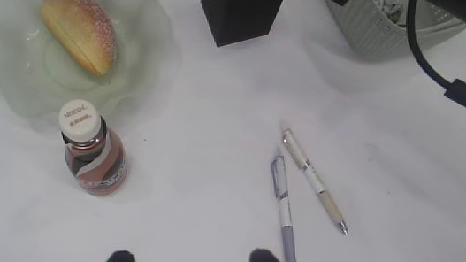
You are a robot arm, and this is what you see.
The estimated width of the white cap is 3 centimetres.
